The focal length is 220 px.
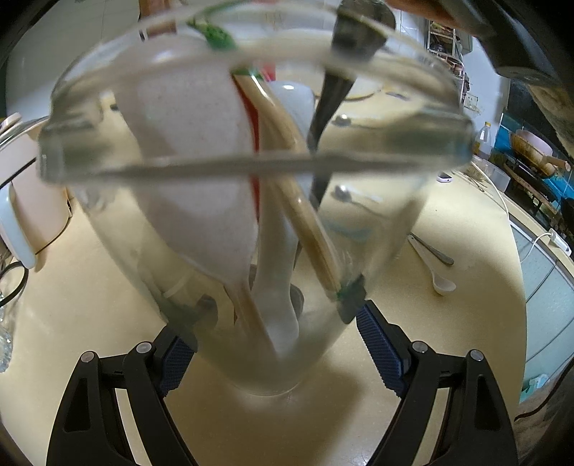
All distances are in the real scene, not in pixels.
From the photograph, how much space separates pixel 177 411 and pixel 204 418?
0.019 m

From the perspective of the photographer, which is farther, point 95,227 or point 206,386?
point 95,227

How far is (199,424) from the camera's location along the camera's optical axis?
0.098 metres

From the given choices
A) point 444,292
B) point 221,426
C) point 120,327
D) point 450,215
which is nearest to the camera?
point 221,426

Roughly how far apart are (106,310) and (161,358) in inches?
5.81

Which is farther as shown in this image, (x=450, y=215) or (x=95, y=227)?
(x=450, y=215)

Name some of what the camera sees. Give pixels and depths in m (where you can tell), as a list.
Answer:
- metal spoon [432,249]: 0.237 m
- dark-handled utensil [330,96]
- pale speckled spatula [192,113]
- white ceramic spoon [444,287]: 0.186 m
- clear glass jar [377,229]

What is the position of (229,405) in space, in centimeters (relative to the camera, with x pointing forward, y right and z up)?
(11.2, -3.5, -10.4)

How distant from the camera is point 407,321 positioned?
163 mm

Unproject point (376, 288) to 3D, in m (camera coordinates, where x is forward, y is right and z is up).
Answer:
(0.190, 0.085, -0.042)

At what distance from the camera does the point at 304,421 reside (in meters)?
0.107

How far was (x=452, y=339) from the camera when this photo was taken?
5.69 inches

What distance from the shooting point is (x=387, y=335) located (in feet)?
0.251

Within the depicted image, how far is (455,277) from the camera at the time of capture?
0.662 feet

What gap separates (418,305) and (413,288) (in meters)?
0.022

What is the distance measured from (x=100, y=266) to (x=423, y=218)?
17.06 inches

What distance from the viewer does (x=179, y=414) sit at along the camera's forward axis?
10.1cm

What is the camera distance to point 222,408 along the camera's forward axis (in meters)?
0.110
